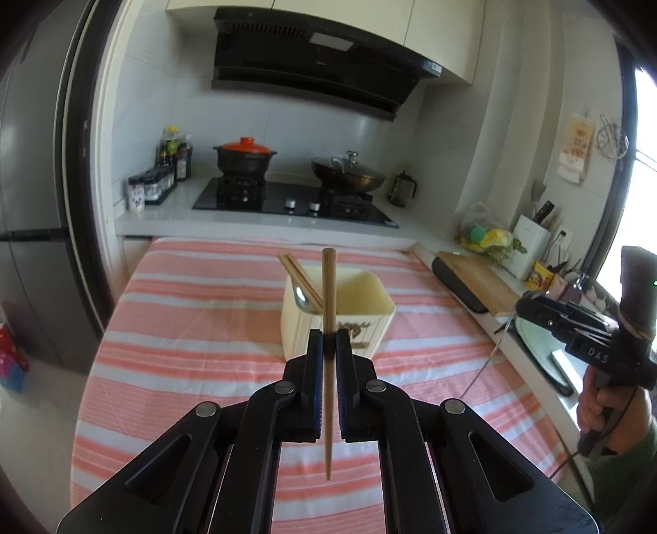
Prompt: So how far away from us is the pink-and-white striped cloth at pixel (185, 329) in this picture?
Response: That's 15.7 inches.

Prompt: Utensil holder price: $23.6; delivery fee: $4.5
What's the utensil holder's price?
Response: The utensil holder costs $23.6.

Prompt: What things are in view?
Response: Gripper, chopsticks, spoon, utensil holder, striped cloth, pots, stove, range hood, kettle, cutting board, fridge, a person's hand

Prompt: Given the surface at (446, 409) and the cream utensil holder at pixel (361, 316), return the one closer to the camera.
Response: Closer: the surface at (446, 409)

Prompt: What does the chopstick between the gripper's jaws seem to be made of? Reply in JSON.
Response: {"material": "wood"}

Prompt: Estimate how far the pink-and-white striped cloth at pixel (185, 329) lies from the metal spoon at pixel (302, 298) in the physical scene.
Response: Straight line: 9.0 inches.

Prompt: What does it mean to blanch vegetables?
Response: Boil briefly, then cool in ice water

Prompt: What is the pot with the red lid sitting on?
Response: The black stovetop

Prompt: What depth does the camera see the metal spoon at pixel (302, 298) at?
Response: I'd estimate 14.9 inches.

